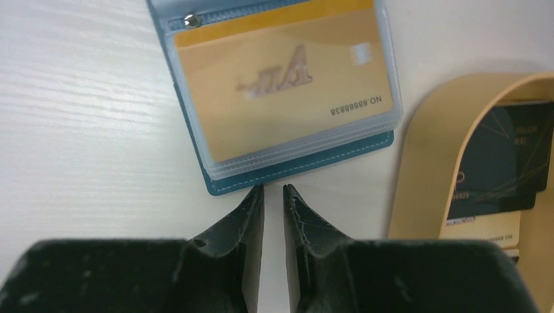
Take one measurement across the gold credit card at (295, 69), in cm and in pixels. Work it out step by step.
Physical size ≈ 8.5 cm
Opposite edges: (192, 99), (382, 44)
Apparent size = √((382 − 192)² + (99 − 44)²) = 198 px
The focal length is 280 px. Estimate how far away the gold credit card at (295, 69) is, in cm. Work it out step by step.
Depth = focal length × physical size / apparent size = 280 × 8.5 / 198 = 12.0 cm
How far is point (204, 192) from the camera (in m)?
0.15
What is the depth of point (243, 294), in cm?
6.2
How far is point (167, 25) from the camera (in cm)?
11.0
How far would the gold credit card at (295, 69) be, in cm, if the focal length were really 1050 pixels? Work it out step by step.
Depth = focal length × physical size / apparent size = 1050 × 8.5 / 198 = 45.1 cm
